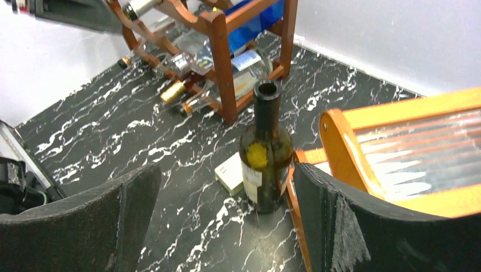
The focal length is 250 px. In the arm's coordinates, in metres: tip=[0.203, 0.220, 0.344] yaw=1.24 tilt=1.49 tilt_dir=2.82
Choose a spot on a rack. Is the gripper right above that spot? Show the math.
Rack: at (212, 24)
Spot straight below the gripper: (253, 260)
Gap right in the image ≈ -0.038 m
Gap up in the image ≈ 0.285 m
Image right, in the arm's axes = (cos(yaw), sin(yaw)) = (cos(1.24), sin(1.24)) = (0.325, 0.946)
Image up, in the arm's axes = (-sin(yaw), cos(yaw)) = (-0.946, 0.325)
Move = gap right × image right + gap up × image up = -0.038 × (0.325, 0.946) + 0.285 × (-0.946, 0.325) = (-0.282, 0.057) m
Goal = tip + move = (0.203, 0.220) + (-0.282, 0.057) = (-0.079, 0.277) m
Length of the move = √((-0.282)² + 0.057²) = 0.288 m
Lined up (within 0.02 m)? 0.288 ≥ 0.02, so no
